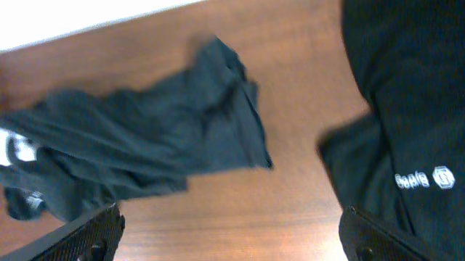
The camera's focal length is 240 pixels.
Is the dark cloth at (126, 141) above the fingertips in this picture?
yes
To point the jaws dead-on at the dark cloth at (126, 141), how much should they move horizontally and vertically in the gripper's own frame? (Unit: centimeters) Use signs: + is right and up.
-17.2, -10.7
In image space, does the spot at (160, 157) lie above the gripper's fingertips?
yes
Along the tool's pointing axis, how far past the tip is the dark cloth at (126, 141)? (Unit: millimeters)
271
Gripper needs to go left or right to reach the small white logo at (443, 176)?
right
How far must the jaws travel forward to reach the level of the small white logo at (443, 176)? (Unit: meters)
0.195
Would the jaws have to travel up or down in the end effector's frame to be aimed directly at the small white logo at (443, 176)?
down
